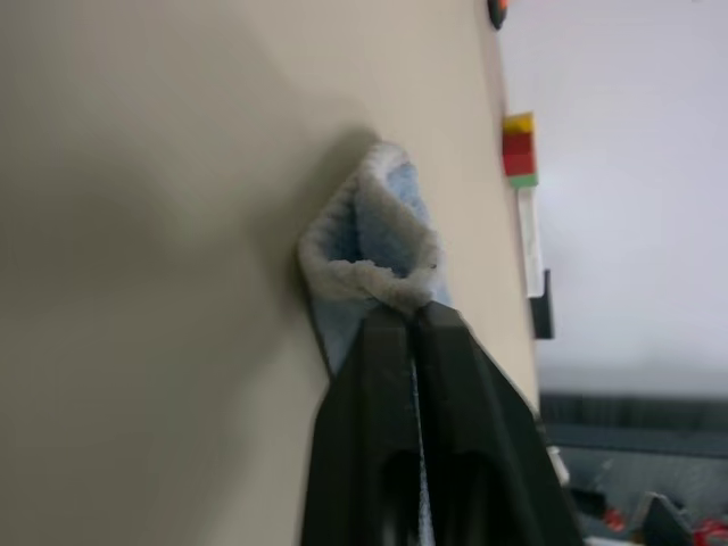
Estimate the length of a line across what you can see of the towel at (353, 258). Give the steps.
True span: about 3.1 cm
Endpoints: (304, 274), (436, 233)
Span in pixels = sqrt((436 - 304)^2 + (274 - 233)^2) = 138 px
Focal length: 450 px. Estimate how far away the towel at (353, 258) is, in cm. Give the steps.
Distance from the camera = focal length * true span / span in pixels = 450 * 3.1 / 138 = 10.1 cm
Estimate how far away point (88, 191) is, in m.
0.065
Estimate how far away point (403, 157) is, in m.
0.132
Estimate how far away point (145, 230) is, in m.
0.070
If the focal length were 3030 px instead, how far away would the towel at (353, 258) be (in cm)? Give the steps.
Distance from the camera = focal length * true span / span in pixels = 3030 * 3.1 / 138 = 68.1 cm
